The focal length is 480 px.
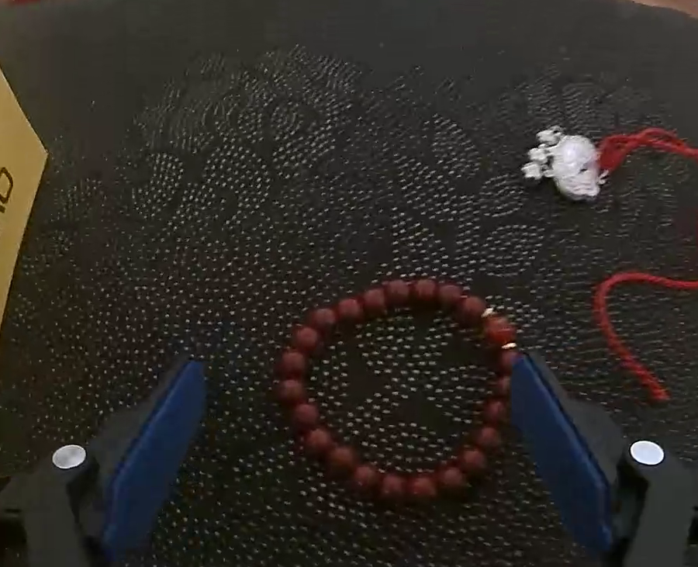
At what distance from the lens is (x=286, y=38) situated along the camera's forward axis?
0.20 metres

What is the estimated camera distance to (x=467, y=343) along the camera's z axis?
0.446 feet

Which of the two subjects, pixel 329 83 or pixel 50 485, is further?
pixel 329 83

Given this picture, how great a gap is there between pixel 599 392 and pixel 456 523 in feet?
0.19

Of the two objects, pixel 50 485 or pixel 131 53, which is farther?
pixel 131 53

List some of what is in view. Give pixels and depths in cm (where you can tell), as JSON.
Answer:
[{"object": "dark red bead bracelet", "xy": [398, 388]}, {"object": "black mat", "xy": [272, 165], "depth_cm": 16.4}]

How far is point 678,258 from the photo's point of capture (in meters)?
0.15

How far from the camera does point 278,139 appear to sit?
0.17 meters

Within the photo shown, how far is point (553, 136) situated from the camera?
167mm

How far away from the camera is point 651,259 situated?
5.87 inches

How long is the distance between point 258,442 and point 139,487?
0.05 metres

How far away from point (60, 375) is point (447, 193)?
142mm

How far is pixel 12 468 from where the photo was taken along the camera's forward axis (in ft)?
0.37

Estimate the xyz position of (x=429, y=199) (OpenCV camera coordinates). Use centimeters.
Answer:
(2.7, -2.8, 15.8)

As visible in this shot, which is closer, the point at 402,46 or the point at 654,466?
the point at 654,466

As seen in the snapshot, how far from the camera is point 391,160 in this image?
6.51 inches

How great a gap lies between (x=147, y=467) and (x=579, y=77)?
228 mm

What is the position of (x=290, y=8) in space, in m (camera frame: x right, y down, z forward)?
(-0.030, -0.138, 0.211)
